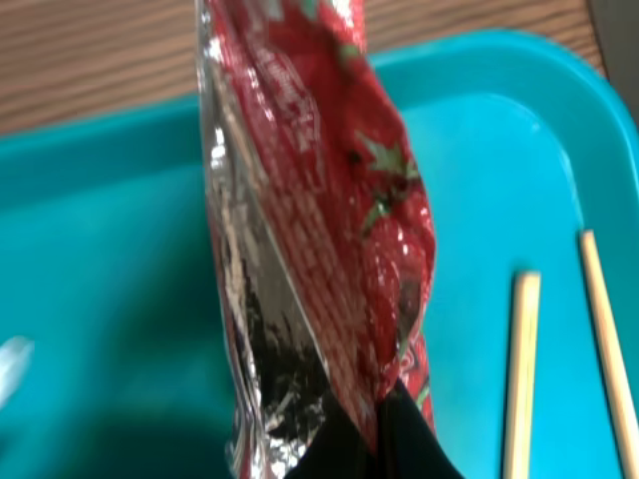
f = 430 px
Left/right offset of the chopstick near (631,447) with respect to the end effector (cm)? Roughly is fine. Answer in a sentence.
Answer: For the fingers to line up with the chopstick near (631,447), the hand should shift 9 cm to the right.
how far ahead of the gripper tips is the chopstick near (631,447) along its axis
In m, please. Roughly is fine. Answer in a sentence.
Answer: In the gripper's forward direction, the gap from the tips to the chopstick near (631,447) measures 0.03 m.
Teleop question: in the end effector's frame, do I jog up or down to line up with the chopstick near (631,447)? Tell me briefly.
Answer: Go down.
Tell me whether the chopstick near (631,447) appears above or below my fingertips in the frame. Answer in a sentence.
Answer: The chopstick near (631,447) appears below the fingertips in the frame.
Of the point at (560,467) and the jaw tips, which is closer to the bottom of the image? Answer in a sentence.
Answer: The point at (560,467) is closer to the bottom edge than the jaw tips.
